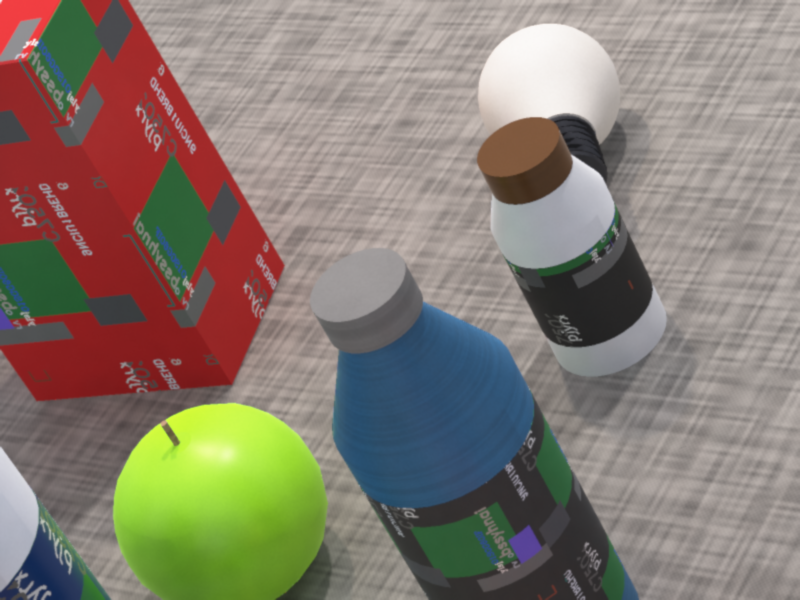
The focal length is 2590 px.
Estimate how far the bottle at pixel (455, 447) lies from the bulb at pixel (553, 87) in the physical scene. Reply in plain English.
Best guess: 26.2 cm.
What's the depth to the surface at (162, 248)? Reply in plain English.
Estimated at 96.5 cm.
Measured from the camera, is the bottle at pixel (455, 447) farther than the surface at (361, 82)? Answer yes or no.
no
camera to the surface at (396, 590) distance pls
Reply in plain English.
Looks like 88.1 cm.
So how far away from us is the bulb at pixel (553, 87) in this picture? Reply in plain English.
I'd say 97.7 cm.
Which is the closer of the two, the surface at (209, 99) or the surface at (53, 10)? Reply in plain English.
The surface at (53, 10), by the look of it.
Which is closest to the camera between the surface at (656, 202) and the surface at (56, 555)? Reply in plain English.
The surface at (56, 555) is closer to the camera.
